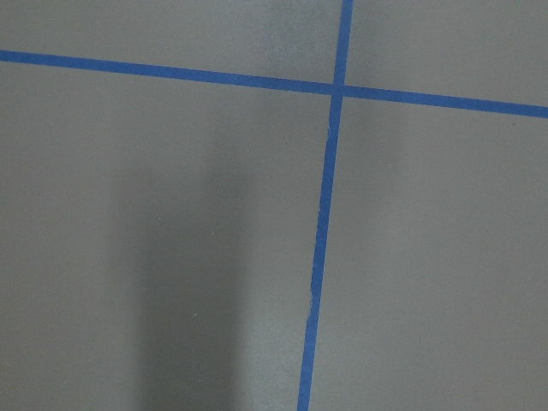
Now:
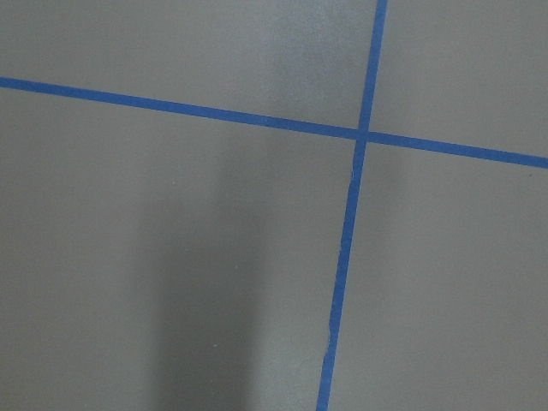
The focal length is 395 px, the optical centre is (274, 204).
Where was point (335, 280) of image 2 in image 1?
[315, 242]
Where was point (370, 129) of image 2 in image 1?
[346, 83]
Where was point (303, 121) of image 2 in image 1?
[275, 77]
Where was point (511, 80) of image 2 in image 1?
[492, 25]
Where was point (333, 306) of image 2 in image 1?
[314, 268]
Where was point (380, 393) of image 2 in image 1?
[365, 353]
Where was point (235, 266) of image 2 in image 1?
[212, 233]
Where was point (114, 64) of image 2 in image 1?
[70, 25]
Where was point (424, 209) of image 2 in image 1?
[404, 164]
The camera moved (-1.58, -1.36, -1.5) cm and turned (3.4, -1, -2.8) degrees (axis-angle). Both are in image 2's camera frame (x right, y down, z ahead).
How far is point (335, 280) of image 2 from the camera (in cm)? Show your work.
In image 1: (315, 242)
Lens distortion: small
With the camera's turn undone = (315, 242) rotated by (-3.4, 1, 2.8) degrees = (320, 268)
Shift in x = 320 - 335 = -15 px
Pixels from centre = 320 - 274 = 46 px
Depth = (focal length * move right - pixels from centre * move ahead) / shift = (395 * (-1.58) - 46 * (-1.5)) / (-15) = (-624.1 - (-69)) / (-15) = -555.1 / (-15) = 37.0 cm
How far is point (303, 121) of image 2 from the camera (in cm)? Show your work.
In image 1: (275, 77)
Lens distortion: small
With the camera's turn undone = (275, 77) rotated by (-3.4, 1, 2.8) degrees = (287, 103)
Shift in y = 103 - 121 = -18 px
Pixels from centre = 103 - 204 = -101 px
Depth = (focal length * move down - pixels from centre * move ahead) / shift = (395 * (-1.36) - (-101) * (-1.5)) / (-18) = (-537.2 - 151.5) / (-18) = -688.7 / (-18) = 38.3 cm
